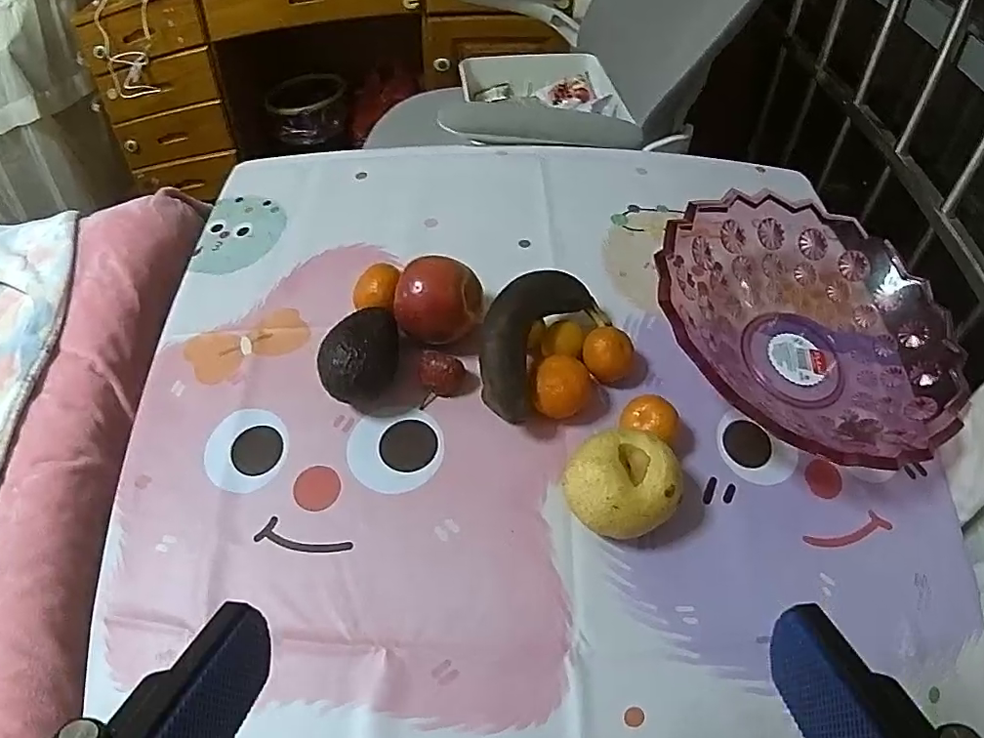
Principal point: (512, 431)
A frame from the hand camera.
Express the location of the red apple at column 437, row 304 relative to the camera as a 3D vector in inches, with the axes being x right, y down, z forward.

(-2.0, -3.7, 16.1)

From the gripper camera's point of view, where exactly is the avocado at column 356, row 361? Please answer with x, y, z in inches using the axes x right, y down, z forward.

(-4.1, -2.1, 15.4)

